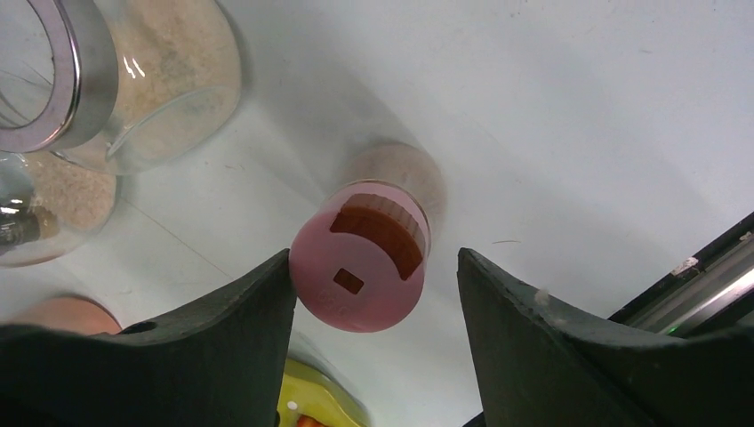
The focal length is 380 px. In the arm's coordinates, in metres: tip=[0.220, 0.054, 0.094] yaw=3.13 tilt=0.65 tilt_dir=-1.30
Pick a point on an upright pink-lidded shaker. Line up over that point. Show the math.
Upright pink-lidded shaker: pixel (360, 267)
Where the gripper would land: (378, 259)
Error right in the image ≈ -0.002 m
Error up in the image ≈ 0.005 m (as if seen from straight overhead; perspective puts the point's pixel below the landing spot)
Image right, in the arm's axes = (cos(yaw), sin(yaw)) = (cos(3.13), sin(3.13)) = (-1.000, 0.012)
Image up, in the arm's axes = (-sin(yaw), cos(yaw)) = (-0.012, -1.000)
Move = error right × image right + error up × image up = -0.002 × (-1.000, 0.012) + 0.005 × (-0.012, -1.000) = (0.002, -0.005) m
Target = tip + move = (0.220, 0.054) + (0.002, -0.005) = (0.222, 0.049) m
Length of the move = √(0.002² + (-0.005)²) = 0.005 m
Lined up to begin with (within 0.02 m)? 0.005 < 0.02, so yes
